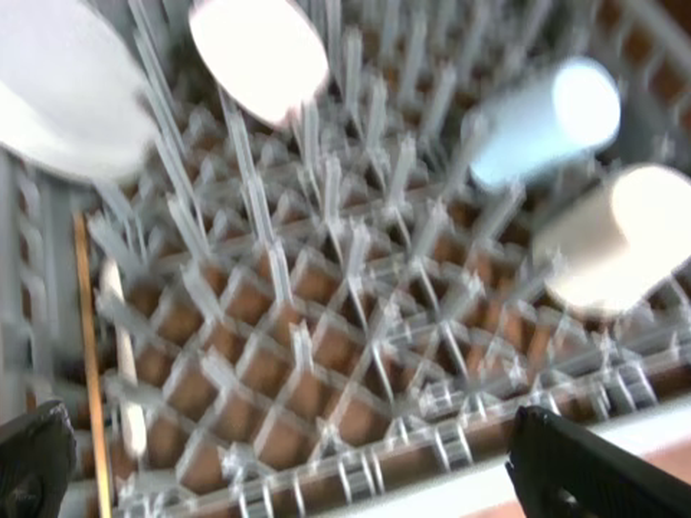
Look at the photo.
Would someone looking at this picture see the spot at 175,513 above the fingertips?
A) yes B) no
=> B
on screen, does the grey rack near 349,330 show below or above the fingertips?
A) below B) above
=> B
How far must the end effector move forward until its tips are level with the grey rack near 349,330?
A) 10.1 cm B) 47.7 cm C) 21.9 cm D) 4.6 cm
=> C
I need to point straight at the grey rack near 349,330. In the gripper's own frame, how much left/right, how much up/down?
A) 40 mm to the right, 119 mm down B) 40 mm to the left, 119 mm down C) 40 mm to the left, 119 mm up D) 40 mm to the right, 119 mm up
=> A
